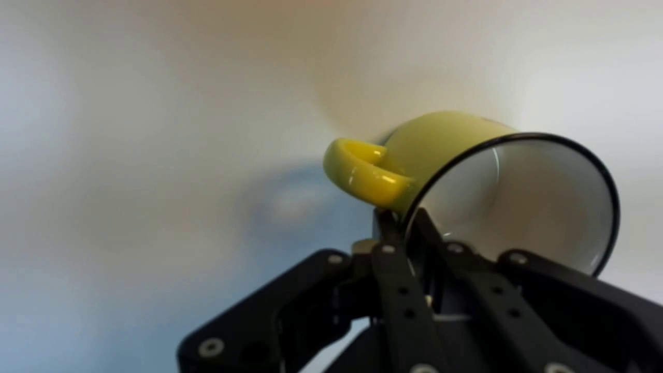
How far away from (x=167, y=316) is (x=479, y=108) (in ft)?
0.823

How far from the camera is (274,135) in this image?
0.224 meters

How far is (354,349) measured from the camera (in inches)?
3.44

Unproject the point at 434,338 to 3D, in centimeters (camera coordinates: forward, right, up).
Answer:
(7.9, 2.1, -3.1)

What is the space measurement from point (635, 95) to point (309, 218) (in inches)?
8.22

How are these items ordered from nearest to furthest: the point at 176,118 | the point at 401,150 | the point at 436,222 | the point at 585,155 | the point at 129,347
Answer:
the point at 585,155, the point at 401,150, the point at 176,118, the point at 436,222, the point at 129,347

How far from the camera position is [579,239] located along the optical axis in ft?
0.607

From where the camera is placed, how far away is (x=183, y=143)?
0.223 meters

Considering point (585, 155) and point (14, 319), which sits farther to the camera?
point (14, 319)

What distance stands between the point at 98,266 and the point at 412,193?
216 millimetres

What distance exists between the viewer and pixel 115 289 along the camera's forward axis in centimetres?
25.9

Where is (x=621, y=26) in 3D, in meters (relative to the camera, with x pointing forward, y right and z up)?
(0.210, 0.159, 0.089)

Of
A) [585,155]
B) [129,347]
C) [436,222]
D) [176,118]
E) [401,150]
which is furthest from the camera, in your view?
[129,347]

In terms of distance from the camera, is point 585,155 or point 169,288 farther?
point 169,288

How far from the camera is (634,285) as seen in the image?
27.9 centimetres

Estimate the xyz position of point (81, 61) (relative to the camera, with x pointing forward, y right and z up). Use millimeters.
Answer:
(203, -135, 68)

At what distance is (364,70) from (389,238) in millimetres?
112

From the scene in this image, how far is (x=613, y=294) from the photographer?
0.103 meters

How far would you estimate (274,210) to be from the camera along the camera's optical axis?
0.242 metres

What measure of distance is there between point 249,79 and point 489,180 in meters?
0.157

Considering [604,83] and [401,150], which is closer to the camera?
[401,150]

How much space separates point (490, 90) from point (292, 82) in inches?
4.47

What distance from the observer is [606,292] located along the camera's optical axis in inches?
4.08
